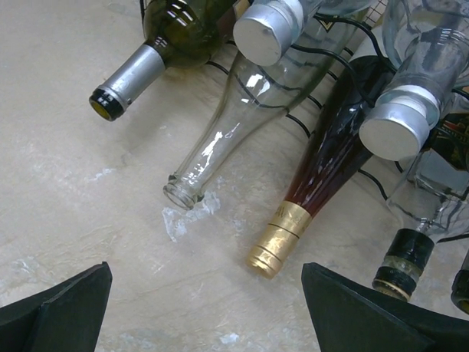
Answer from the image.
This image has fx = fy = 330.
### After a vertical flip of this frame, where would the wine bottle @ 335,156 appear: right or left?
right

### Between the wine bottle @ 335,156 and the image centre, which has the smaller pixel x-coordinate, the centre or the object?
the centre

